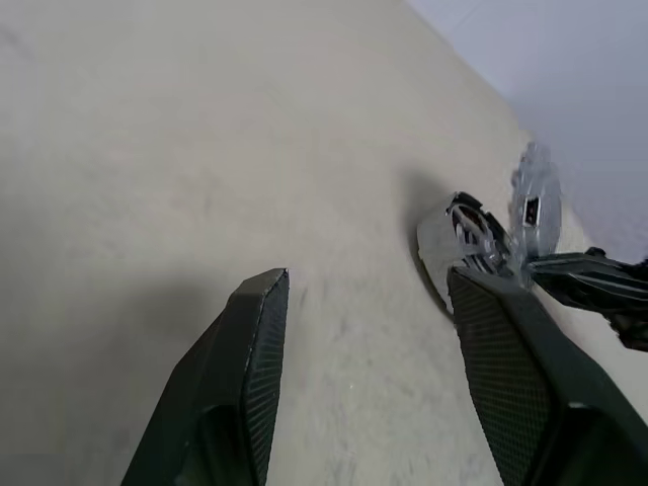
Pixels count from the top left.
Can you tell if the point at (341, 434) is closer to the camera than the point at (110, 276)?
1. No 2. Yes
1
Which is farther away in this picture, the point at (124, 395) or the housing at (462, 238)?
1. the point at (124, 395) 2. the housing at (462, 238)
2
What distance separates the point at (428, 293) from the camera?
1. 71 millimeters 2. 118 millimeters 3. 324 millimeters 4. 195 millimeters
4
